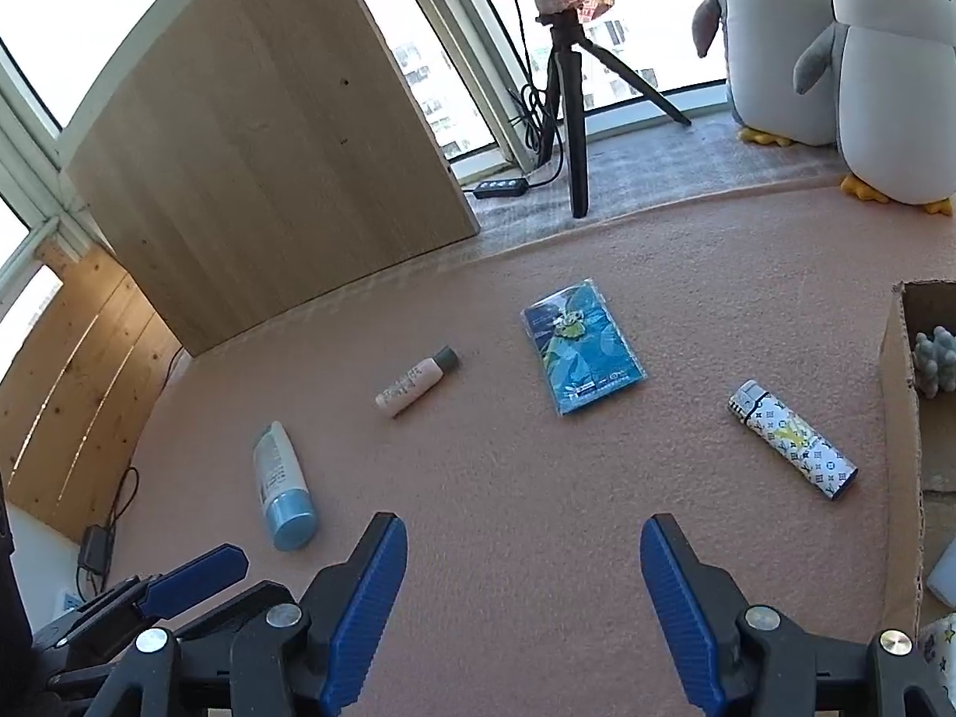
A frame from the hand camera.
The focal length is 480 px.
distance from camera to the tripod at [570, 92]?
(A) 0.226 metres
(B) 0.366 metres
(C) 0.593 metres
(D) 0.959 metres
B
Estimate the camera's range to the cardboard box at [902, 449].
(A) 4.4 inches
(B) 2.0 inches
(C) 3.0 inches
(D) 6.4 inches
D
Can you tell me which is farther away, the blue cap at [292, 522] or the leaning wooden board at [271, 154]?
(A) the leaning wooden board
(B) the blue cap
A
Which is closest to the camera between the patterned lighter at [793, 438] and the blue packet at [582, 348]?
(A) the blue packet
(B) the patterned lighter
B
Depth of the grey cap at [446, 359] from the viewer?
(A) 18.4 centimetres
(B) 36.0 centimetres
B
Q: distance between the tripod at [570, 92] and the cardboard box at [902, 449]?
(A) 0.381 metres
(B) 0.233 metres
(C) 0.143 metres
A
